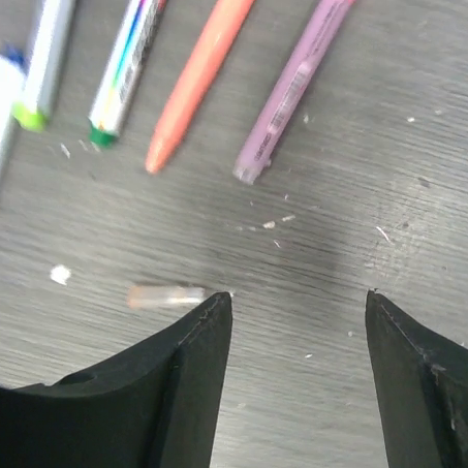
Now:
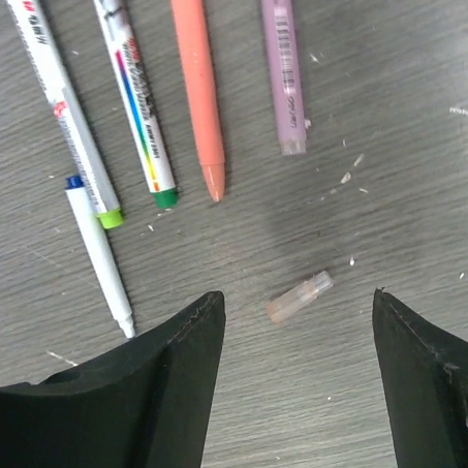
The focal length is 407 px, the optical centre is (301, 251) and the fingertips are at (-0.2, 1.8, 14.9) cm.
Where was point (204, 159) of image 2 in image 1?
[162, 128]
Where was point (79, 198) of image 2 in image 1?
[6, 72]
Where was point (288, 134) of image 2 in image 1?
[248, 161]
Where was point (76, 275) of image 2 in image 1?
out of view
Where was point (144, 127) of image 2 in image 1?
[126, 64]
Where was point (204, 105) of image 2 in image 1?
[194, 86]
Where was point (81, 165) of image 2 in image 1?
[32, 44]
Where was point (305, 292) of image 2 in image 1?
[173, 296]
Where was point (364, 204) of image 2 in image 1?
[270, 254]
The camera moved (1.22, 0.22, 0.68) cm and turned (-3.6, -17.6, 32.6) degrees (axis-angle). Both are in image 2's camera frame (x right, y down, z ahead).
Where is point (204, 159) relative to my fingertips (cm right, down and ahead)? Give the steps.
Match in image 1: (162, 128)
Lens distortion: small
With the camera's turn undone = (162, 128) rotated by (3.6, 17.6, -32.6) degrees = (237, 167)
Shift in x = 237 - 204 = 33 px
Pixels from centre = 237 - 301 = -64 px
Depth = (focal length * move right - pixels from centre * move ahead) / shift = (407 * 1.22 - (-64) * 0.68) / 33 = (496.54 - (-43.52)) / 33 = 540.06 / 33 = 16.4 cm
Right of the camera = (x - centre x) * depth / focal length = (204 - 301) * 16.4 / 407 = -3.9 cm
Down from the camera = (y - centre y) * depth / focal length = (159 - 251) * 16.4 / 407 = -3.7 cm
From the fingertips = (right, down, depth) - fingertips = (-3.9, -3.7, 16.4) - (-0.2, 1.8, 14.9) = (-3.7, -5.5, 1.5) cm
Is that point where the fingertips would close? no
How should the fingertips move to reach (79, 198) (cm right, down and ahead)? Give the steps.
Match in image 1: (6, 72)
Lens distortion: small
With the camera's turn undone = (6, 72) rotated by (3.6, 17.6, -32.6) degrees = (113, 204)
Shift in x = 113 - 79 = 34 px
Pixels from centre = 113 - 301 = -188 px
Depth = (focal length * move right - pixels from centre * move ahead) / shift = (407 * 1.22 - (-188) * 0.68) / 34 = (496.54 - (-127.84)) / 34 = 624.38 / 34 = 18.4 cm
Right of the camera ~ -10.2 cm
Down from the camera ~ -2.4 cm
From the fingertips = (right, down, depth) - fingertips = (-10.2, -2.4, 18.4) - (-0.2, 1.8, 14.9) = (-10.0, -4.2, 3.5) cm
Is that point where the fingertips would close? no
